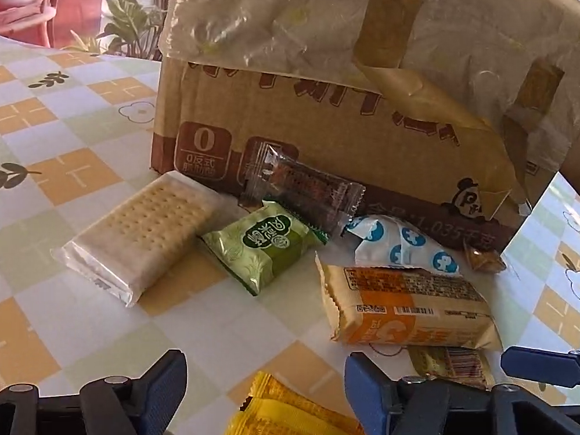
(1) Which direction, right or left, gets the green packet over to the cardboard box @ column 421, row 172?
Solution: Right.
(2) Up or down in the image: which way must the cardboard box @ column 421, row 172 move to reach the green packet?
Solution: Down.
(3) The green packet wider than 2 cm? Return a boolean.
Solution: True
